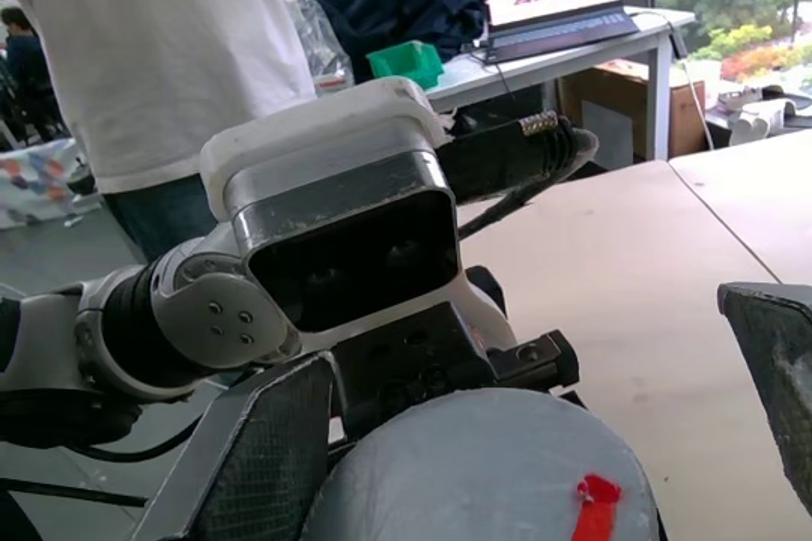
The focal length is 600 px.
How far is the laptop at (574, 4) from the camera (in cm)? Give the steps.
Actual size ≈ 29.2 cm
Edges: (489, 9), (621, 2)
Size in pixels = √((621 − 489)² + (9 − 2)²) = 132 px
Depth = focal length × actual size ÷ size in pixels = 600 × 29.2 ÷ 132 = 132.7 cm
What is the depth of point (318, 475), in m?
0.093
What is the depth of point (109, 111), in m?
0.897
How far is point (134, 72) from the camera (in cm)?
88.0
